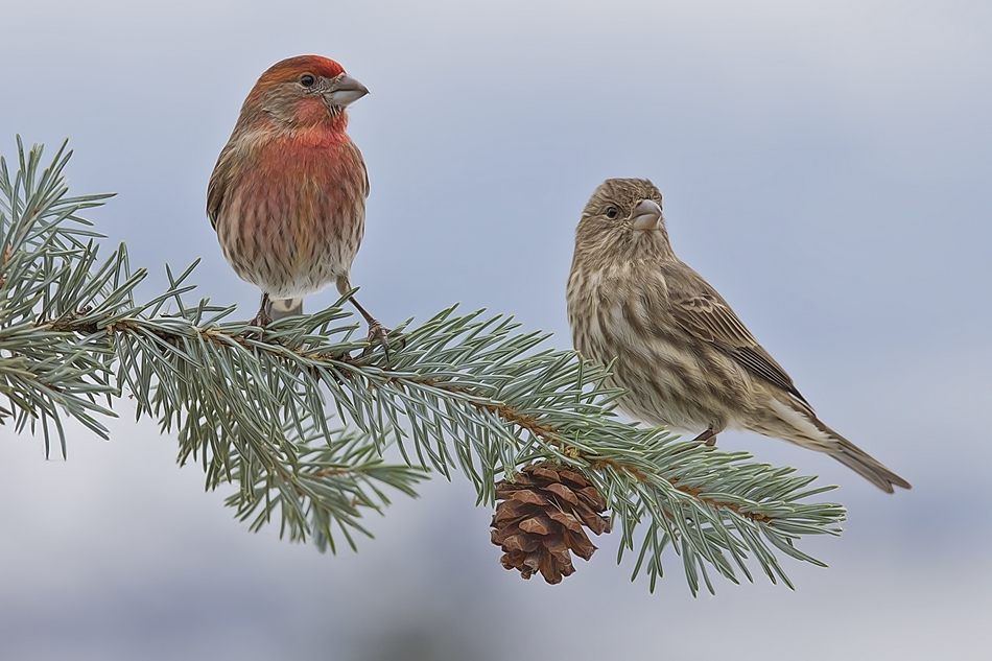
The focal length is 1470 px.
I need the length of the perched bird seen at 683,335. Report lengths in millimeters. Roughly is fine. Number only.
144
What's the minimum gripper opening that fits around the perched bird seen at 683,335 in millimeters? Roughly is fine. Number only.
53
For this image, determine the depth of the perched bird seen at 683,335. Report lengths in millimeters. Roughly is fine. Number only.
513
